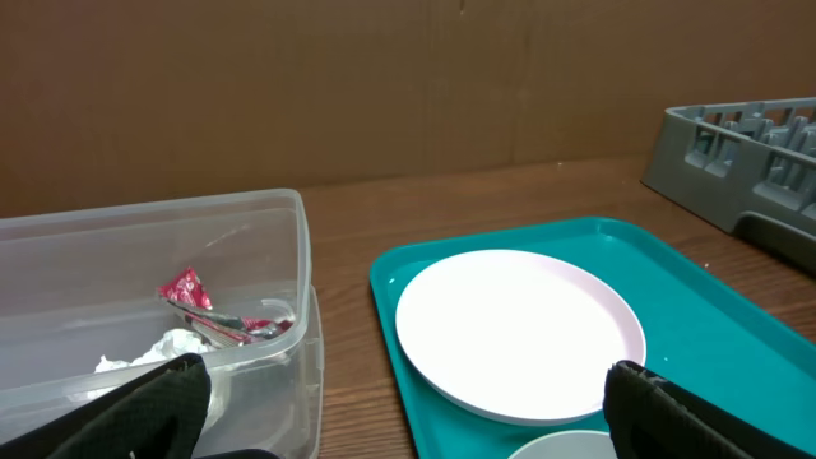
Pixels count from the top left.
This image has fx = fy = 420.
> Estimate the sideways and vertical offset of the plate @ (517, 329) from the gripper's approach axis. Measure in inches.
Move 3.5 inches right and 5.8 inches down.
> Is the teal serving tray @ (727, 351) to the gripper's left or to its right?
Pretty sure it's right.
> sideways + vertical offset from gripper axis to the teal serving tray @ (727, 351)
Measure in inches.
Shift 9.7 inches right and 5.9 inches down.
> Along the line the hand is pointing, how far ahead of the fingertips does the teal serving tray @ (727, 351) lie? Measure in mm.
Looks like 173 millimeters.
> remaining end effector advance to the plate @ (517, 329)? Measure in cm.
It's 19.7 centimeters.
